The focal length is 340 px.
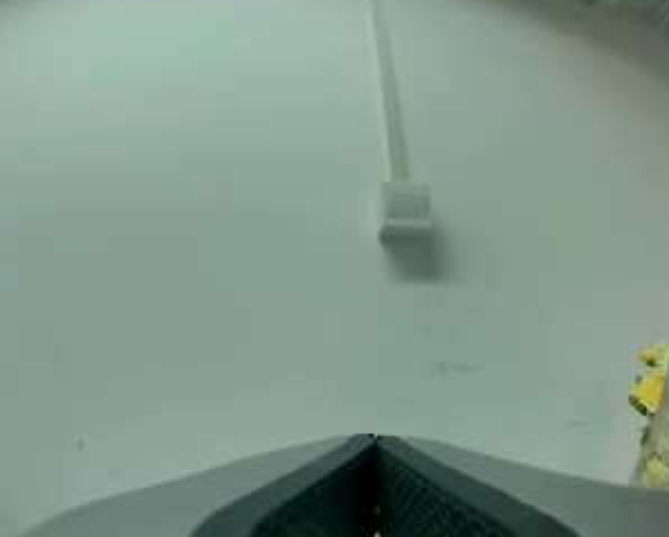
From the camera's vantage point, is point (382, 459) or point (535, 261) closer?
point (382, 459)

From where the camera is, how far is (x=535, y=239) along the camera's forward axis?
59.2 centimetres

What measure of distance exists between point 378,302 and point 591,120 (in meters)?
0.786

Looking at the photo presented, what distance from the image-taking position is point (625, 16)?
39.12 inches

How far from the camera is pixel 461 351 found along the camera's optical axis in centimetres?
52.0

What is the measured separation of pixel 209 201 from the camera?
55.3cm

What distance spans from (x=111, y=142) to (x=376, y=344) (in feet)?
1.976

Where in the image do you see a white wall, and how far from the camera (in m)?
[108,212], 0.533 m

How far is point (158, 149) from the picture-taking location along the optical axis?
0.572 meters

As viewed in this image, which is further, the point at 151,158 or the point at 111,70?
the point at 111,70

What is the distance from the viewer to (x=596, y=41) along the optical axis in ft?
2.810

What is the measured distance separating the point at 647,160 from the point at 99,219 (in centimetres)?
132.1

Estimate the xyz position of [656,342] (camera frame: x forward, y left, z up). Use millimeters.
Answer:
(560, -719, -169)

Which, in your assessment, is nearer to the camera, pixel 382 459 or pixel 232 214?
pixel 382 459

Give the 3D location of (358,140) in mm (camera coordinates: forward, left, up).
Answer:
(610, -41, 240)

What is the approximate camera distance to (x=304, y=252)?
0.542 m

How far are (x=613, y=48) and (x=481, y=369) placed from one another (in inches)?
51.01

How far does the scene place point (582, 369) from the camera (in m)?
0.528
